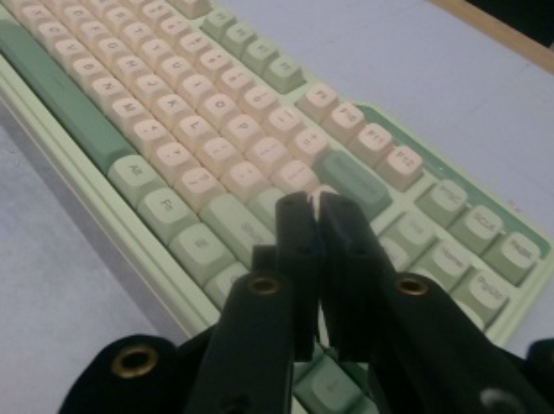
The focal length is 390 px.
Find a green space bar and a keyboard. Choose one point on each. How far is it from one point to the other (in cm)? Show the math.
Green space bar: at (86, 124), depth ≈ 18.1 cm
Keyboard: at (183, 122), depth ≈ 18.9 cm
Difference across the image ≈ 4.3 cm
Depth difference = 18.9 − 18.1 = 0.8 cm
Total distance = √(difference across the image² + depth difference²) = √(4.3² + 0.8²) = 4.4 cm
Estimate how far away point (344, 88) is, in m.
0.280
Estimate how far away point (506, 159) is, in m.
0.267
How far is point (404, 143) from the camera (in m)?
0.206
